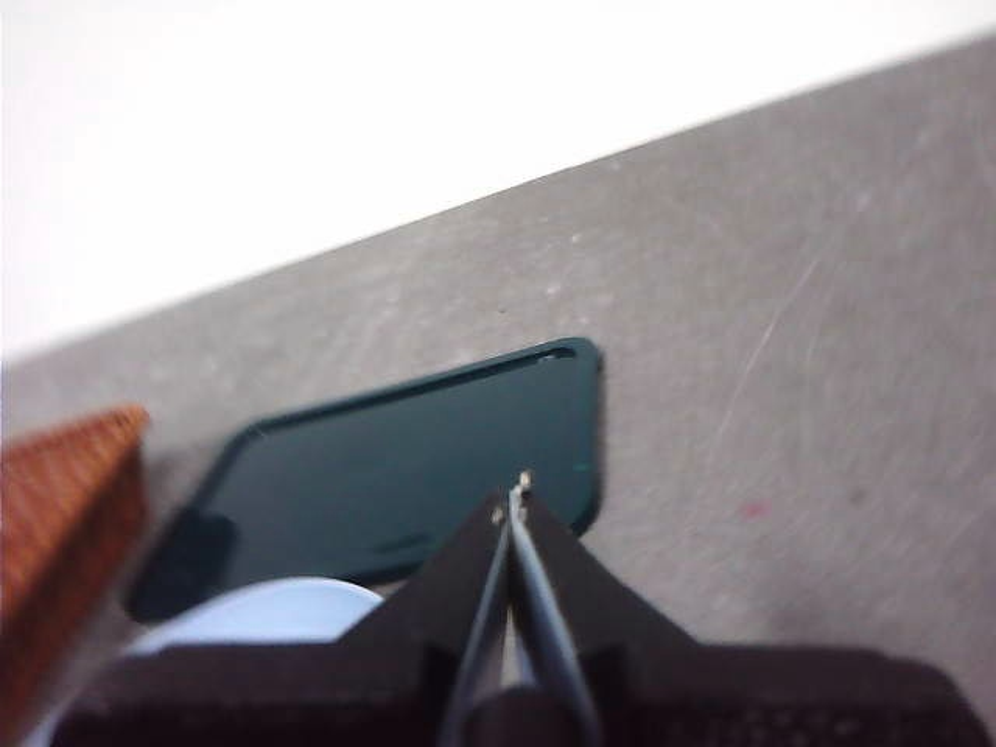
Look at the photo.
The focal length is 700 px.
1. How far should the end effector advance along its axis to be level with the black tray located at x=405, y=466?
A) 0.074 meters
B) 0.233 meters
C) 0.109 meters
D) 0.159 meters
B)
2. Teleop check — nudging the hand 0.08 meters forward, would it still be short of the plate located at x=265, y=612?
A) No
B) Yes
B)
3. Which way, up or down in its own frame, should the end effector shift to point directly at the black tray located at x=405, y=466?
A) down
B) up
A)
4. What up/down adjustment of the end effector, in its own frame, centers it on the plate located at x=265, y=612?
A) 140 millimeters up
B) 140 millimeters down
B)
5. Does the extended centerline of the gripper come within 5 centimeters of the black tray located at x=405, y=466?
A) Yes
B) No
B)
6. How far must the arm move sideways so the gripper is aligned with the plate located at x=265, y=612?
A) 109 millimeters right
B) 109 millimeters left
B)
